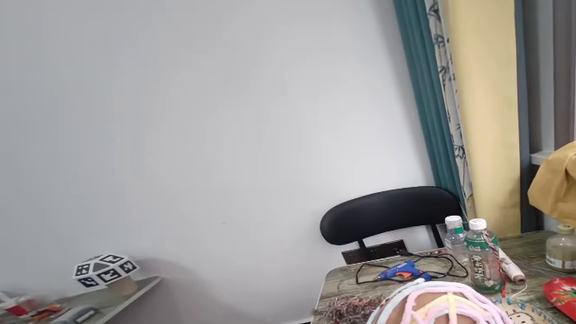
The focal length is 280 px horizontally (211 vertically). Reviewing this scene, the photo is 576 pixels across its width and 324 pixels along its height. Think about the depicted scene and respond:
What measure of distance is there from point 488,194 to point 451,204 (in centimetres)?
18.5

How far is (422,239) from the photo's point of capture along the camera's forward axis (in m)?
0.98

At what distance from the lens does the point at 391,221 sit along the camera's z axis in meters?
0.82

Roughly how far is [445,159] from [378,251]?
1.823ft

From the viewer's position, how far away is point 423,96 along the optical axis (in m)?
0.78

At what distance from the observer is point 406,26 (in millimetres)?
759

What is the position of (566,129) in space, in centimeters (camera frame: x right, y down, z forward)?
(57.6, -11.6, 47.1)

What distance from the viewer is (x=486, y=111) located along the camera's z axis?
21.92 inches

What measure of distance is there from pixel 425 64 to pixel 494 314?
0.77 metres

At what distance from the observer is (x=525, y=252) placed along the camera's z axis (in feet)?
1.66

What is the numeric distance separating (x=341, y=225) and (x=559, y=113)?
68.6 cm

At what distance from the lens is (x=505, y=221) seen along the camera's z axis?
2.033 ft

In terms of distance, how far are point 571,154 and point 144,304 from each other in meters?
1.68

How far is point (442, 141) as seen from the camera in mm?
742

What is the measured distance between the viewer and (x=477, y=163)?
59.5cm

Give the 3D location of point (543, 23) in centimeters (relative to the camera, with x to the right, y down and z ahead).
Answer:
(49.7, -37.4, 51.4)

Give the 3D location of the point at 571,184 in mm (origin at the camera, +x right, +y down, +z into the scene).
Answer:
(571, 38, 422)
